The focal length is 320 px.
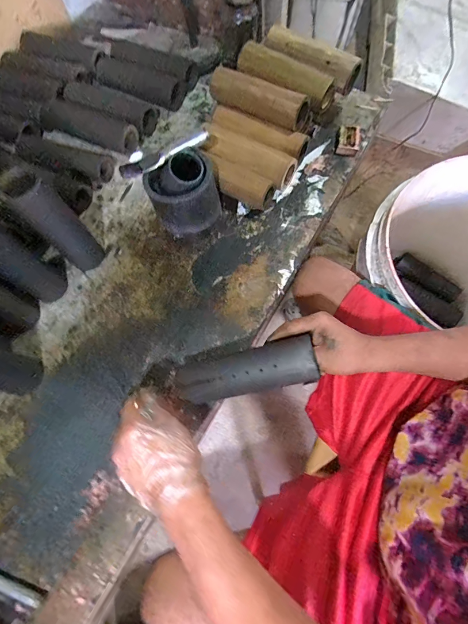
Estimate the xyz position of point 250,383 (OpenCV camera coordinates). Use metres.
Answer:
(0.020, 0.087, 0.396)

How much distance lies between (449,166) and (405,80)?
324 mm

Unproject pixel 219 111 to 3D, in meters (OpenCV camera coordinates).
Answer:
(-0.026, -0.356, 0.575)

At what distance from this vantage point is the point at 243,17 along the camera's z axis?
1.836 feet

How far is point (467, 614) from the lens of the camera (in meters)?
0.23

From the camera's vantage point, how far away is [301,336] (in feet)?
1.31

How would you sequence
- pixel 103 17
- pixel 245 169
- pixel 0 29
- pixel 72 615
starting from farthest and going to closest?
pixel 103 17, pixel 0 29, pixel 245 169, pixel 72 615

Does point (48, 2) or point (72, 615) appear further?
point (48, 2)

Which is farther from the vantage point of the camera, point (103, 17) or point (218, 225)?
point (103, 17)

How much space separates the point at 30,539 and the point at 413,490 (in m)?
0.45

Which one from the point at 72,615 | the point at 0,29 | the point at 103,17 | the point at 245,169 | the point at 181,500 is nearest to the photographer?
the point at 181,500

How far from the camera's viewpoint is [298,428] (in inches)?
36.56

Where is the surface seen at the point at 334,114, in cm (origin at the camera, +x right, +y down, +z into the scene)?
(18.7, -36.9, 60.5)

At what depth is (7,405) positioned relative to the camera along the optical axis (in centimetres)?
46.7

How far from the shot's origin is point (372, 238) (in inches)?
24.17

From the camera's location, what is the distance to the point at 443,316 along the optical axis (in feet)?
3.05

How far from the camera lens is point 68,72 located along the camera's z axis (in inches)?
24.97

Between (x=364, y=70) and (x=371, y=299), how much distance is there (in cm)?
59.5

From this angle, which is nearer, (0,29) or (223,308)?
(223,308)

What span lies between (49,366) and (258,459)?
63.3cm

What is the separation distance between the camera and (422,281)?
91.1 cm

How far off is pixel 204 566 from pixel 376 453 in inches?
11.21

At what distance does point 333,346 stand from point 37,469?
16.62 inches
